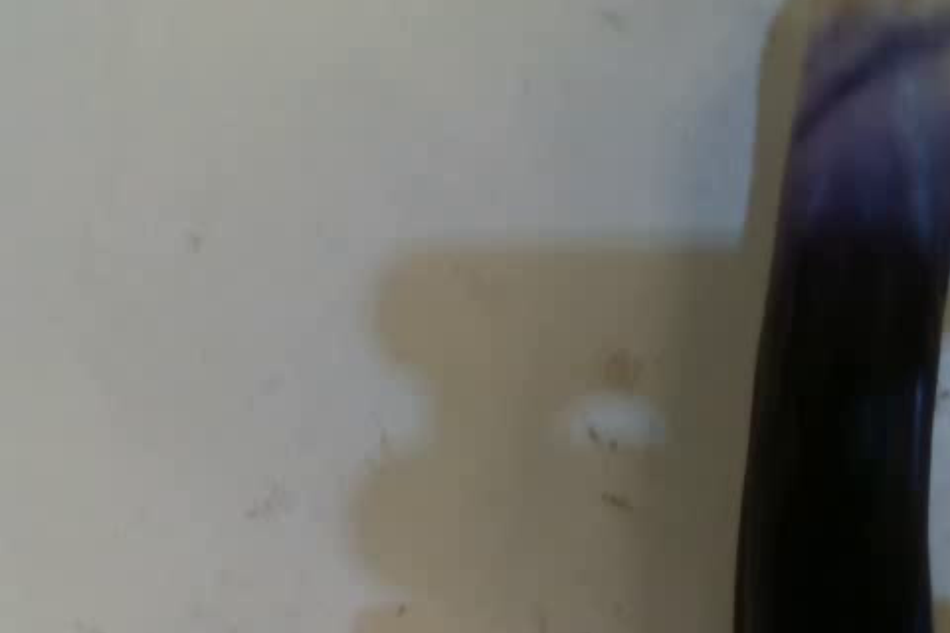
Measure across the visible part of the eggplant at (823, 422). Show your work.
True span ≈ 2.8 cm
Endpoints: (753, 419), (931, 429)
Span in the image = sqrt((931 - 753)^2 + (429 - 419)^2) = 178 px
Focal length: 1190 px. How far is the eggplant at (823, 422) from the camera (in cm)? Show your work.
Depth = focal length * true span / span in the image = 1190 * 2.8 / 178 = 18.7 cm
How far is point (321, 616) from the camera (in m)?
0.240
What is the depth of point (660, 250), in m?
0.224
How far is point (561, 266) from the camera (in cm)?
22.6
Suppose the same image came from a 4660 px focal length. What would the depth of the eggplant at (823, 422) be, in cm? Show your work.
Depth = focal length * true span / span in the image = 4660 * 2.8 / 178 = 73.3 cm
